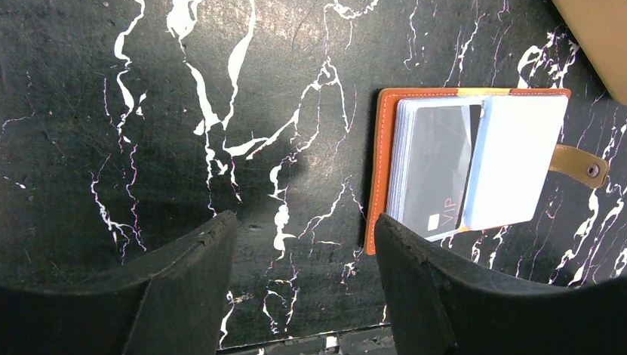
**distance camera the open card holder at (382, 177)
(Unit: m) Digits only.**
0.194

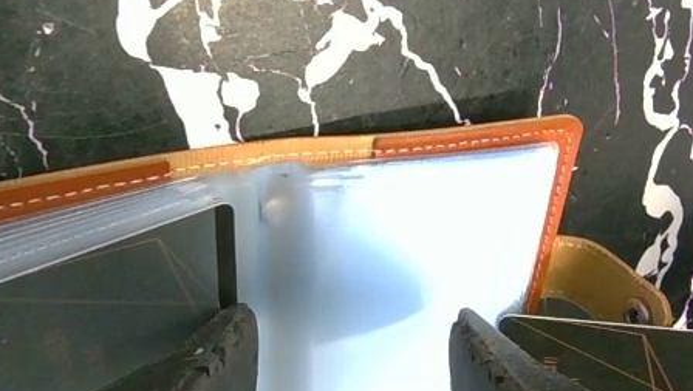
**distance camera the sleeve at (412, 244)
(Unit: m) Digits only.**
0.152

